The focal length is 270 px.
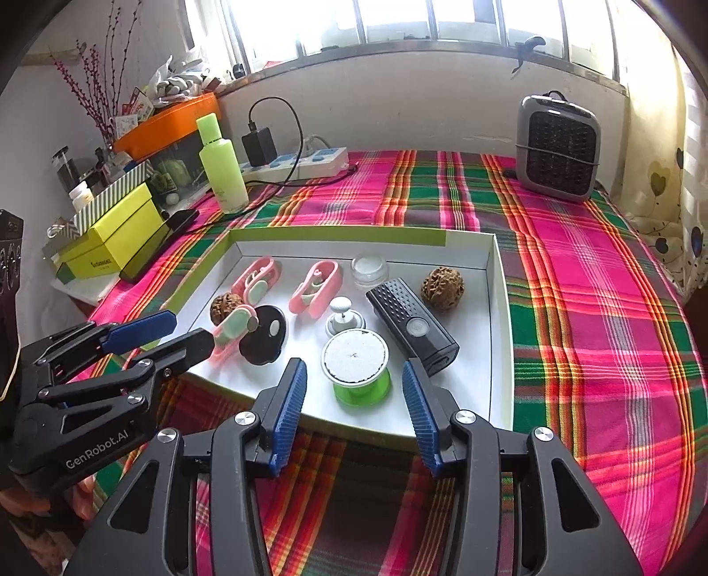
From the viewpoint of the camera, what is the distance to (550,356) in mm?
138

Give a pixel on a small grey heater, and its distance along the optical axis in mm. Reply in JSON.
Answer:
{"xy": [558, 149], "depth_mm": 221}

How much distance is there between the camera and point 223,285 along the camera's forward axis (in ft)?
0.795

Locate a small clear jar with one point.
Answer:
(370, 270)

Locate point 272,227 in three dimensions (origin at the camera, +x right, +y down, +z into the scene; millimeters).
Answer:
(-70, -62, 231)

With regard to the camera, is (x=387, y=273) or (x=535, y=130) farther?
(x=535, y=130)

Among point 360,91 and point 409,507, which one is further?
point 360,91

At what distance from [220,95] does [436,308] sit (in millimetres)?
698

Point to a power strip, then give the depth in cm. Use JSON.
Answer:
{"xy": [301, 162], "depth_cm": 39.4}

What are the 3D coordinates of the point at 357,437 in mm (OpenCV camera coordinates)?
(3, 67, 118)

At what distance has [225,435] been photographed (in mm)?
67

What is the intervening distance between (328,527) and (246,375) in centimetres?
11.2

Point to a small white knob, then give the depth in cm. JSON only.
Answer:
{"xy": [343, 319], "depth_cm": 16.2}

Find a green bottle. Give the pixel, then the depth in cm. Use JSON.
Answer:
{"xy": [221, 164], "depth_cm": 31.3}

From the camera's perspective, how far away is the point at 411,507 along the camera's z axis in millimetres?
103

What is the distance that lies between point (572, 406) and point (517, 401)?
4.0 centimetres

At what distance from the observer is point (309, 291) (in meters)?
0.201

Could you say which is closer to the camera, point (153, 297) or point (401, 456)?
point (401, 456)

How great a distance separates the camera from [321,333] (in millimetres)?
186

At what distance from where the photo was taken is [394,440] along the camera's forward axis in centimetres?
10.7

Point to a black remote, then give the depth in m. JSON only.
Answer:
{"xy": [412, 324], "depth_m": 0.152}

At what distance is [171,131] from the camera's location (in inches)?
15.10

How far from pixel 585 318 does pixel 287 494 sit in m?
0.234
